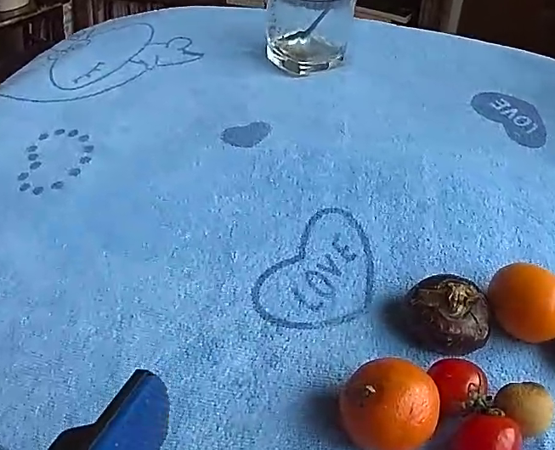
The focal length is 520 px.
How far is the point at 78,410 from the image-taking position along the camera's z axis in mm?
201

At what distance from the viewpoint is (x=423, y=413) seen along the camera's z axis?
0.588ft

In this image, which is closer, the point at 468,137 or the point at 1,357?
the point at 1,357

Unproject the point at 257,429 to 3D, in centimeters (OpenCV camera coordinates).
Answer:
(-1.0, 8.2, 20.0)

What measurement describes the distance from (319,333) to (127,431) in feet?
0.488

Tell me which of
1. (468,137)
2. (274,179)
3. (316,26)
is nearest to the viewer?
(274,179)

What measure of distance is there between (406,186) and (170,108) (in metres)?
0.177

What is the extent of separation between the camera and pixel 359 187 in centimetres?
30.7

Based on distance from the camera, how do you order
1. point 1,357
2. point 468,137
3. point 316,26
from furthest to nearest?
point 316,26 → point 468,137 → point 1,357

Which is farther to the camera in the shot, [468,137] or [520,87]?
[520,87]

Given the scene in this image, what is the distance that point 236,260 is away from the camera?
0.267 m

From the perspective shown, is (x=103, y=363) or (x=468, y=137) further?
(x=468, y=137)

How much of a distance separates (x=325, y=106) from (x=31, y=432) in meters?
0.288

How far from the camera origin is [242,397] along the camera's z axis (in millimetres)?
211

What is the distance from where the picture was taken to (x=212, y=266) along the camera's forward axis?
264mm

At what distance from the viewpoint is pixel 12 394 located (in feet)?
0.663

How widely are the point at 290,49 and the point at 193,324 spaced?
0.264 meters

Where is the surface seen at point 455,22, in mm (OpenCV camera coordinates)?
(615, -733, 1695)

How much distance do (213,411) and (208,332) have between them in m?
0.040

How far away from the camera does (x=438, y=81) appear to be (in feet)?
1.363

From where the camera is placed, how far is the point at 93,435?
0.087m

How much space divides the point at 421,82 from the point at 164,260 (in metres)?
0.270

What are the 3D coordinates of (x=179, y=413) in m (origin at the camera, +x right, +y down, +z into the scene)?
(-0.042, 0.077, 0.204)
